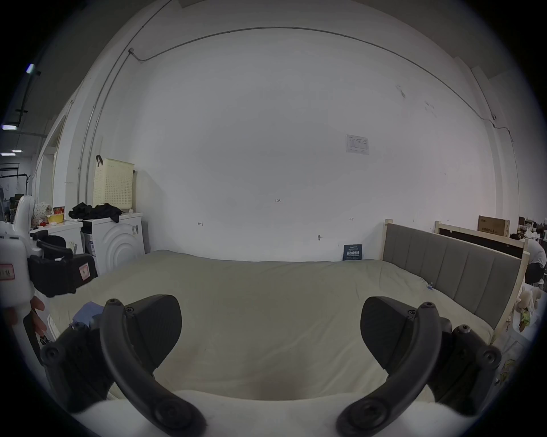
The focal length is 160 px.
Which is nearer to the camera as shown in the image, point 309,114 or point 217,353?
point 217,353

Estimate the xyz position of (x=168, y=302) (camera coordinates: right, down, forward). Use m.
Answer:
(-0.061, 0.049, 0.073)

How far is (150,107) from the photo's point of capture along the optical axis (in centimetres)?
116.7

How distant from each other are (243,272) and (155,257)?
742mm

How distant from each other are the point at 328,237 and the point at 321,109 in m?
1.093

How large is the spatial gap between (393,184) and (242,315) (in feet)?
5.007

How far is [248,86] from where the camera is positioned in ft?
3.742

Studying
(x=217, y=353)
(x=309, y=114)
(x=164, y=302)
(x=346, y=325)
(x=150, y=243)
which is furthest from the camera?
(x=150, y=243)

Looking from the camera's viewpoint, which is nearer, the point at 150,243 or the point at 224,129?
the point at 224,129

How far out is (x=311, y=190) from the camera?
1217 mm

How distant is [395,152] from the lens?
1151 mm

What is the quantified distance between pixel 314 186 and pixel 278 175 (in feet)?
0.944

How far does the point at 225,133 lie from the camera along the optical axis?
3.911 feet

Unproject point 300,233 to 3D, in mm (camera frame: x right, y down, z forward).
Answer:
(208, 114, 1245)

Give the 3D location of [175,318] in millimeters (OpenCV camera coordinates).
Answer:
(-59, 60, 74)

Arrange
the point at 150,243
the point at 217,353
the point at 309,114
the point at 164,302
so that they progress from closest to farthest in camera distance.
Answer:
1. the point at 164,302
2. the point at 217,353
3. the point at 309,114
4. the point at 150,243

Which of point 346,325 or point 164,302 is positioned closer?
point 164,302

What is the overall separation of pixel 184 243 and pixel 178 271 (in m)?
0.463

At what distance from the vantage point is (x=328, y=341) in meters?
0.414

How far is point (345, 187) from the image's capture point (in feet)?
3.955

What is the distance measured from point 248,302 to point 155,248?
1.245 metres

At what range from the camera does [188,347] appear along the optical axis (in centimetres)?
34.9

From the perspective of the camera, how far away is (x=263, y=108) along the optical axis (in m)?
1.163
